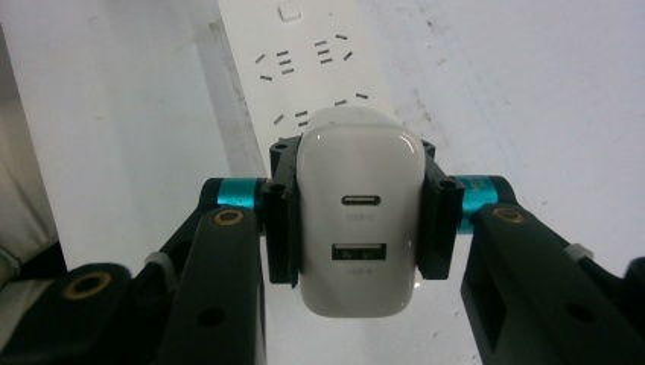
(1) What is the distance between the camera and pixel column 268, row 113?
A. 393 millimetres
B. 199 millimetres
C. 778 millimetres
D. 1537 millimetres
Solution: B.
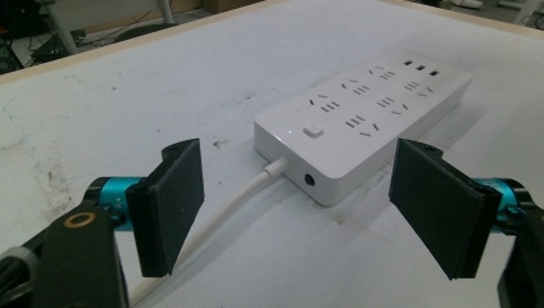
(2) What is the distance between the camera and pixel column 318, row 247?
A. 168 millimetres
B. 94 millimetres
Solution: A.
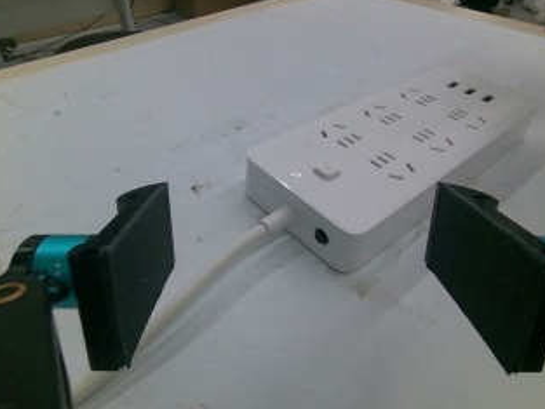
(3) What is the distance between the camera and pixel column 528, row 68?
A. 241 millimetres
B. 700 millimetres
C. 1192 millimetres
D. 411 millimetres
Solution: D.
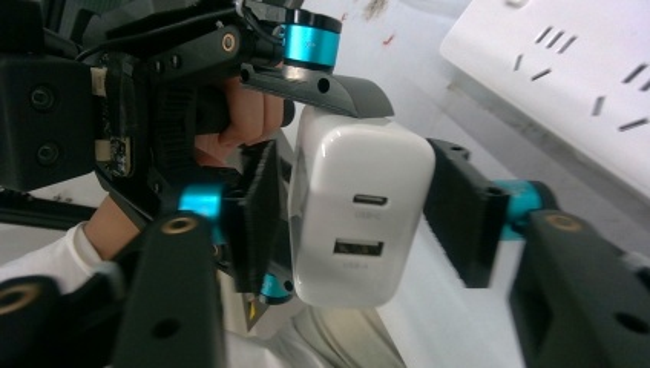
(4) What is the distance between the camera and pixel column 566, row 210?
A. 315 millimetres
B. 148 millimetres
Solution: B.
